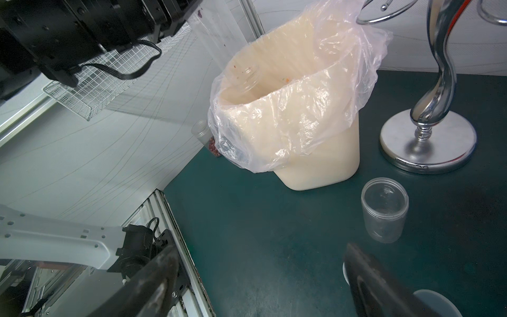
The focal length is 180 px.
Q: Should you shift left or right to be lined up with the short jar at 384,211?
A: right
Q: Along the tool's pointing axis, how far past the tip is the short jar at 384,211 (cm)? Leave out the unit.
A: 12.4
